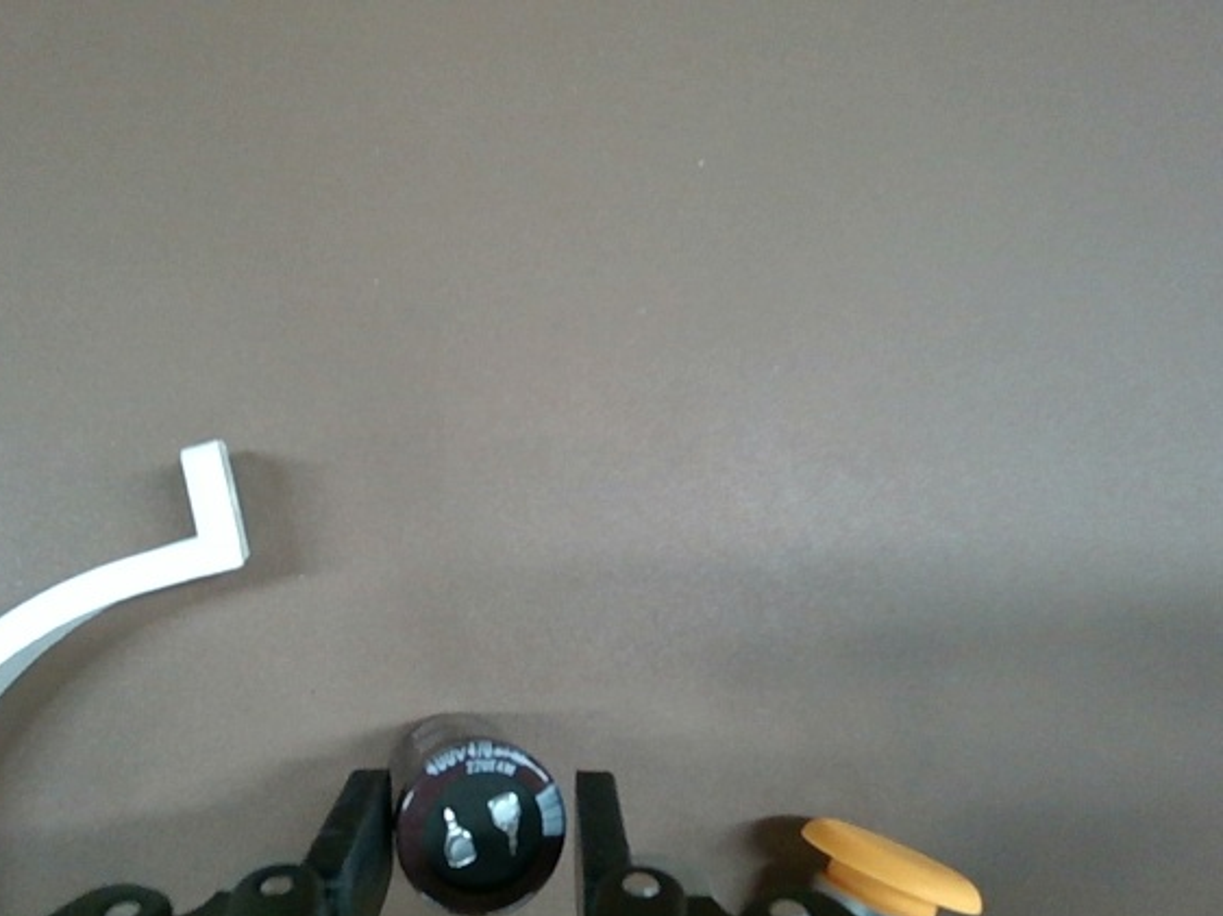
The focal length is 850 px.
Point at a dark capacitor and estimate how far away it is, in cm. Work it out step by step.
Position in the image: (482, 827)
Opposite edges: (396, 796), (560, 856)
Size in pixels = √((560 - 396)² + (856 - 796)²) = 175 px
Physical size ≈ 2.9 cm
Depth = focal length × physical size / size in pixels = 850 × 2.9 / 175 = 14.1 cm
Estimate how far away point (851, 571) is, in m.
0.212
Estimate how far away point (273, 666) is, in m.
0.182
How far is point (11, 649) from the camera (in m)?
0.151
